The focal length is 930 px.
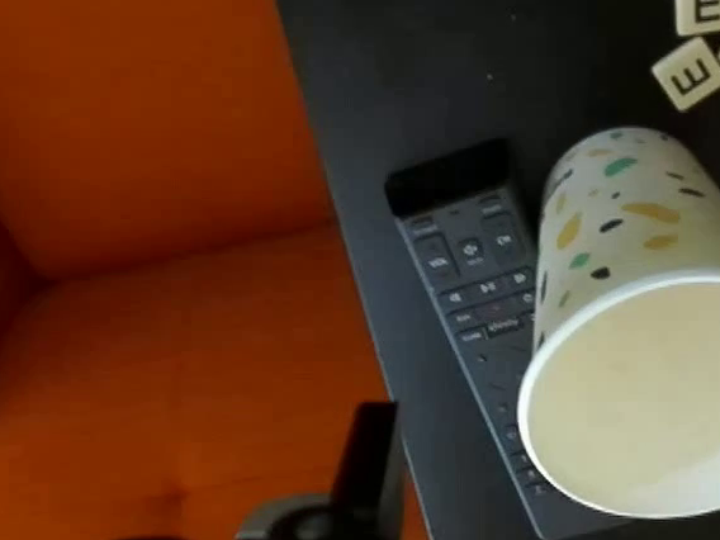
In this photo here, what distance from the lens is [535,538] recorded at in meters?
0.448

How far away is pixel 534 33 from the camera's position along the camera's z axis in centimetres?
30.2

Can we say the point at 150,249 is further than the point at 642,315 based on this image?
Yes

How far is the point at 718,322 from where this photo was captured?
0.737ft

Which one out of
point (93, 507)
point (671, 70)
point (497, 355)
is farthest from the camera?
point (93, 507)

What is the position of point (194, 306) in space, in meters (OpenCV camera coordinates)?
(-0.147, 0.034, 0.867)

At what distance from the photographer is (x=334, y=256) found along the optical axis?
848 millimetres

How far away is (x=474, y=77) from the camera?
0.313m

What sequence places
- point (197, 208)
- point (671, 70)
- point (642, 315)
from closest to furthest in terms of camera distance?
point (642, 315) < point (671, 70) < point (197, 208)

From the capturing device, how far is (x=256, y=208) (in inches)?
34.55

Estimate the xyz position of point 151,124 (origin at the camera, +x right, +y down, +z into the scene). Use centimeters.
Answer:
(-17.6, -12.3, 83.4)

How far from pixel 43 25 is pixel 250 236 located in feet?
0.799

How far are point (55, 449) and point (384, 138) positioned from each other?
59.0cm

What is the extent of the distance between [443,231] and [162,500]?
1.625 ft

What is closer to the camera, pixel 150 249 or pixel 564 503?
pixel 564 503

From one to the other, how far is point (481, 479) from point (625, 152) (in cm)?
18.9

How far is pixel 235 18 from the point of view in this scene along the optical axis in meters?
0.765

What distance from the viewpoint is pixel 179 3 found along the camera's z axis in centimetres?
76.3

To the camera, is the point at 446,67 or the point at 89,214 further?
the point at 89,214

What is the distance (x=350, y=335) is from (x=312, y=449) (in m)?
0.106

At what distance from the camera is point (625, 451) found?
0.820 feet

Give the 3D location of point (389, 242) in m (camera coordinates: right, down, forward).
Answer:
(0.012, -0.010, 0.355)

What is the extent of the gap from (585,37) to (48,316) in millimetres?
742
